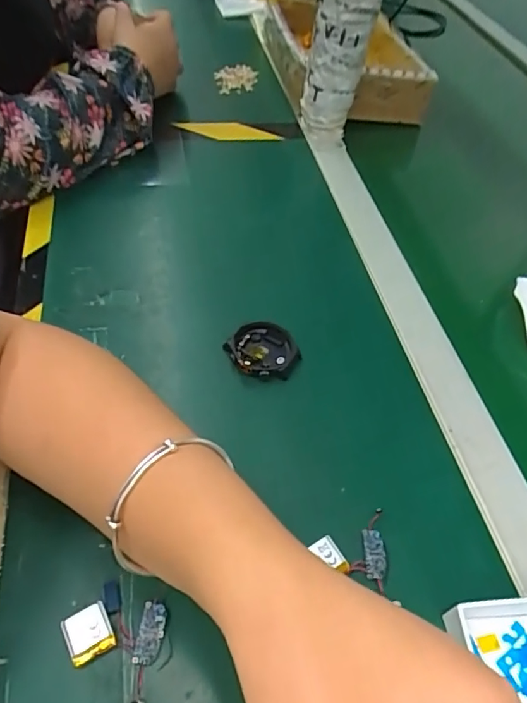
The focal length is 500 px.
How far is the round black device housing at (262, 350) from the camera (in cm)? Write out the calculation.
Endpoints: (223, 350), (300, 350)
Actual size ≈ 5.9 cm
Size in the image = 300 - 223 = 77 px
Depth = focal length * actual size / size in the image = 500 * 5.9 / 77 = 38.3 cm
